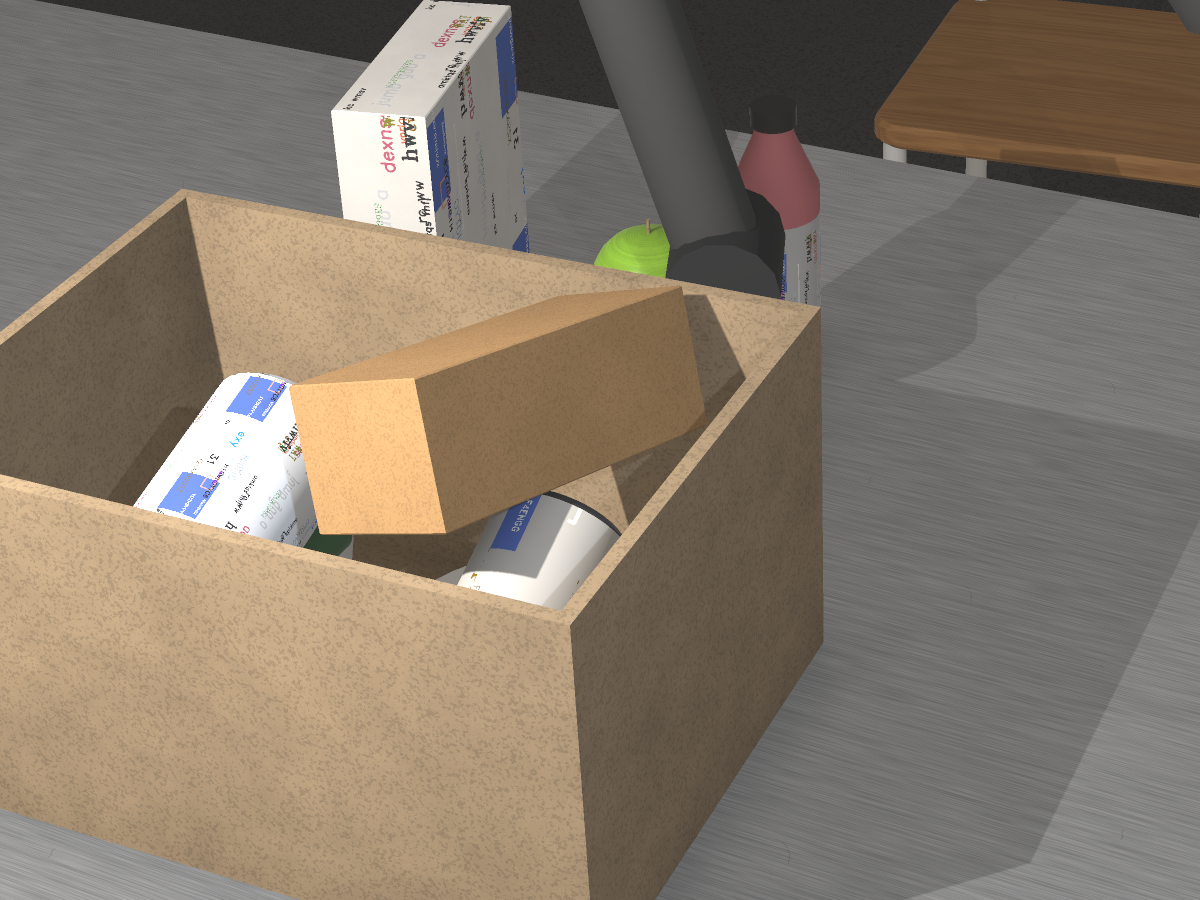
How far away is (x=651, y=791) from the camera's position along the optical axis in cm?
129.1

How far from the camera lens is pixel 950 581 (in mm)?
1542

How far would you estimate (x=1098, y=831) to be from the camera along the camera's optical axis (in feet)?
4.438

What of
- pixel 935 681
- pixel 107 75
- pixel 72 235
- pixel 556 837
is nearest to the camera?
pixel 556 837

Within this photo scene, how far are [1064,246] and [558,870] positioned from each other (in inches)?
31.51

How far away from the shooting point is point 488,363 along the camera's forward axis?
127.1 centimetres

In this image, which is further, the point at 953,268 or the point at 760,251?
the point at 953,268

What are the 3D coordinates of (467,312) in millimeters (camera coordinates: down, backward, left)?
(-77, -1478, 74)

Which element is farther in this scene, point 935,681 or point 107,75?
point 107,75

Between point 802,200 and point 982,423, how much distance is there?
184 mm

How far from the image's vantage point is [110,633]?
1.298 m

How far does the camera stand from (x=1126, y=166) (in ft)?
9.888

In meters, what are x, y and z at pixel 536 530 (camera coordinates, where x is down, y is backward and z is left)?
(0.040, -1.301, 0.031)

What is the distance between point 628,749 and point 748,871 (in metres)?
0.131

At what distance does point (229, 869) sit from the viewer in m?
1.354

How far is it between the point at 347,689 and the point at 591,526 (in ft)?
0.498

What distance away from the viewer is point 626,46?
153.0cm

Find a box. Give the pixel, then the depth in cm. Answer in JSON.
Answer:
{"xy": [497, 412], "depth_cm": 127.5}
